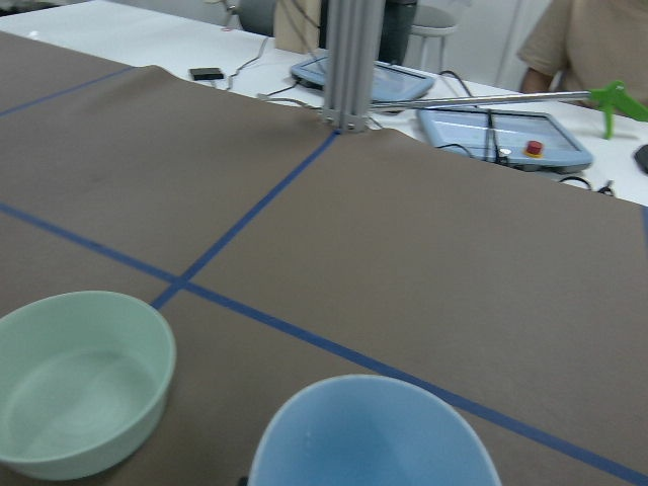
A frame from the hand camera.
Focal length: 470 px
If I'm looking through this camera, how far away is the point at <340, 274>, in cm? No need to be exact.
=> 41 centimeters
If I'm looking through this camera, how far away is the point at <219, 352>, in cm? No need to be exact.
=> 33 centimeters
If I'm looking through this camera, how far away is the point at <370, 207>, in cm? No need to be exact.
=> 50 centimeters
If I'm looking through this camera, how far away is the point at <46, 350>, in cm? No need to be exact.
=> 31 centimeters
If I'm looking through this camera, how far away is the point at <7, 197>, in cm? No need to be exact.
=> 45 centimeters
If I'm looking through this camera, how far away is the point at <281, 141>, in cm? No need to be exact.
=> 59 centimeters
